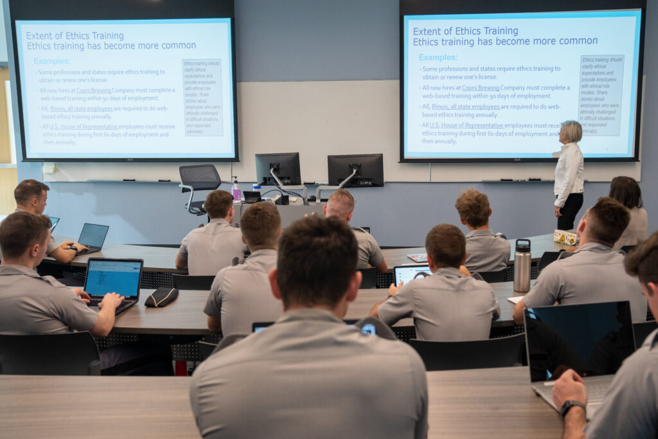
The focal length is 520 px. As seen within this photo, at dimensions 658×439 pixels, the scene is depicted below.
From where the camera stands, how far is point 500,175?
652 cm

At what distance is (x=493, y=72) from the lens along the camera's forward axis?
6.34 m

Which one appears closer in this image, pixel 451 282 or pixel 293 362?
pixel 293 362

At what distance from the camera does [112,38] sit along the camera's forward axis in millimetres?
6590

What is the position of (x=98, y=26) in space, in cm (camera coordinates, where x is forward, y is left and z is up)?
(657, 289, 242)

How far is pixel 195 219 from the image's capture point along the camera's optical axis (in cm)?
695

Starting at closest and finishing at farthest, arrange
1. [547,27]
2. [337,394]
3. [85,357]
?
[337,394], [85,357], [547,27]

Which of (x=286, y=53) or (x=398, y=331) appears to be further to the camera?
(x=286, y=53)

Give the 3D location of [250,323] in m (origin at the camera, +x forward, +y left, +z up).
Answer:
(2.29, 0.35, -0.46)

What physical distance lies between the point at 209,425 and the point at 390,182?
5854 mm

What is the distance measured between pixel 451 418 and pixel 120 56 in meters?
6.49

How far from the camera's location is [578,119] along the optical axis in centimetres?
635

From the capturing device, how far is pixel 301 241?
43.8 inches

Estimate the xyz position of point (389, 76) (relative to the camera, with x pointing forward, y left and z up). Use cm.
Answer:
(649, -75, 177)

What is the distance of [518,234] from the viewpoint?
667cm

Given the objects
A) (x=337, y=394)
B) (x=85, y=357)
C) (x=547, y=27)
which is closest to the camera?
(x=337, y=394)

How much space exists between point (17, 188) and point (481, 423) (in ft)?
12.2

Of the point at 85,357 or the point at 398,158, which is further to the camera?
the point at 398,158

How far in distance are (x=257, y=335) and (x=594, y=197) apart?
648cm

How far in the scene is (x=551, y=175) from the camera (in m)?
6.46

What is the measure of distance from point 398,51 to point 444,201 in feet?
6.41

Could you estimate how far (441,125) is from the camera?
21.2 feet

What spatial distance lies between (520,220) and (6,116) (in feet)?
26.9
